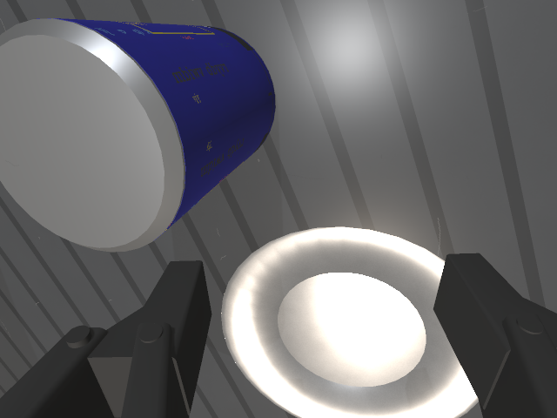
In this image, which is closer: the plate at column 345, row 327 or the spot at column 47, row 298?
The nearer one is the plate at column 345, row 327.

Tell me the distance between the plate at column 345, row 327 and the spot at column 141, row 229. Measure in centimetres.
Straight line: 17.4cm.

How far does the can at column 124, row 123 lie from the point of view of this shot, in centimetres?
Roughly 10.2cm.

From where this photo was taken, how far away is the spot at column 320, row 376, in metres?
Its depth is about 0.272m.

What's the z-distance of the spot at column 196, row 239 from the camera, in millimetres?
253mm or so.

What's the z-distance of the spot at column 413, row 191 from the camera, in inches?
The depth is 7.9in.

